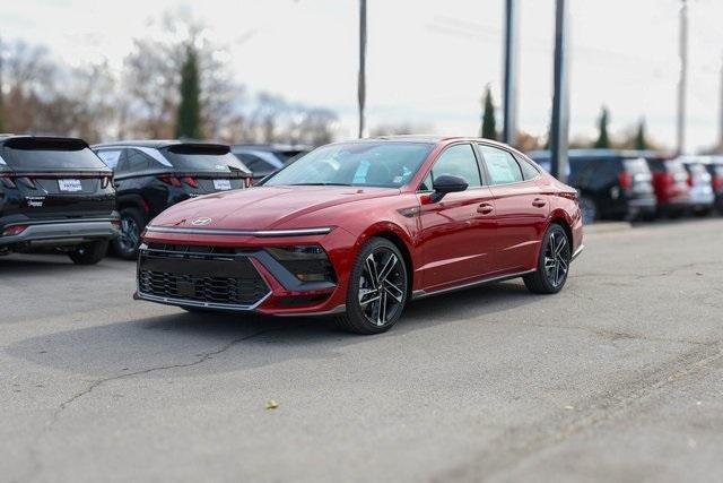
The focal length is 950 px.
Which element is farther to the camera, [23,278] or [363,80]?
[363,80]

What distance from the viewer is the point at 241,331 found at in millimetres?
7246

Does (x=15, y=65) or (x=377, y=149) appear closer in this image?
(x=377, y=149)

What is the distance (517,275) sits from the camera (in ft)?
29.4

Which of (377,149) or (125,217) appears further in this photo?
(125,217)

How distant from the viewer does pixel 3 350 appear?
21.9 feet

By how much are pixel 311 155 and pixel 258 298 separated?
7.67 feet

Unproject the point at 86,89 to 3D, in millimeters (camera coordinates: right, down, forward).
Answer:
(-19716, -10850, 68062)

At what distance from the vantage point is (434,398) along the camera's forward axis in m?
5.35

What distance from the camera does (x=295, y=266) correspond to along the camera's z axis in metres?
6.73

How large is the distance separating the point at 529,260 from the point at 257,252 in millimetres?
3325

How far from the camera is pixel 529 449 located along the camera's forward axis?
4414 mm

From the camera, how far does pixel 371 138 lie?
28.3 ft

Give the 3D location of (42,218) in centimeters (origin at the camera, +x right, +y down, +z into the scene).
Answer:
(-352, -25, 1048)

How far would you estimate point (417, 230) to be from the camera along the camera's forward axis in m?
7.51

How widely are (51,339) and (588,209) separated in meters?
16.5

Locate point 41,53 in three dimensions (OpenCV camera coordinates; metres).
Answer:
(-23.80, -13.93, 70.56)

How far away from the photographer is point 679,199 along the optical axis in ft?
76.7

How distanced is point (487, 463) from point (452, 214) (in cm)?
390

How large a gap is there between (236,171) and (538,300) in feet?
16.9

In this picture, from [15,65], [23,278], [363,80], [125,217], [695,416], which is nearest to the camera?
[695,416]

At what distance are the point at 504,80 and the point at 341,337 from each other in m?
14.2

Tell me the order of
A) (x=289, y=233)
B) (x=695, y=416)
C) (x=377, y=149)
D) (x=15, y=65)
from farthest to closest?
(x=15, y=65) → (x=377, y=149) → (x=289, y=233) → (x=695, y=416)
